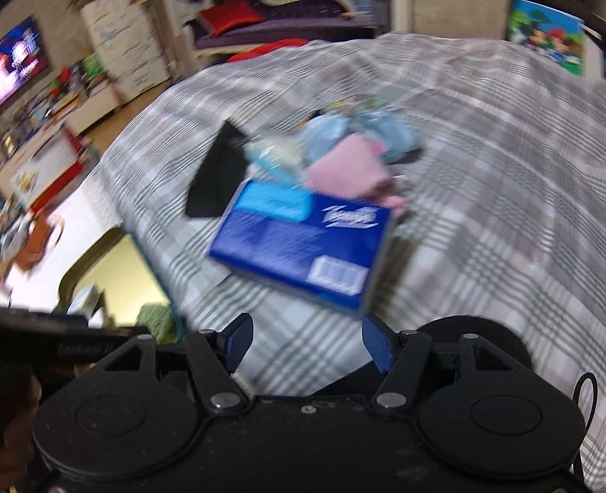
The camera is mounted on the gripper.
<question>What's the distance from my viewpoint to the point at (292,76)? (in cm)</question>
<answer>The depth is 52.0 centimeters.</answer>
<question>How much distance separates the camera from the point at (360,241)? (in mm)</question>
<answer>Looks like 225 millimeters.</answer>
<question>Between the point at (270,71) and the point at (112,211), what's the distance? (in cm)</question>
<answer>They're about 49.2 centimeters apart.</answer>
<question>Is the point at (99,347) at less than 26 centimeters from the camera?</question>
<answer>yes</answer>
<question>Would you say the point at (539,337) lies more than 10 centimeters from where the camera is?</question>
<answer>yes</answer>
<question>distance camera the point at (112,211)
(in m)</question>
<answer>0.531 meters, roughly.</answer>
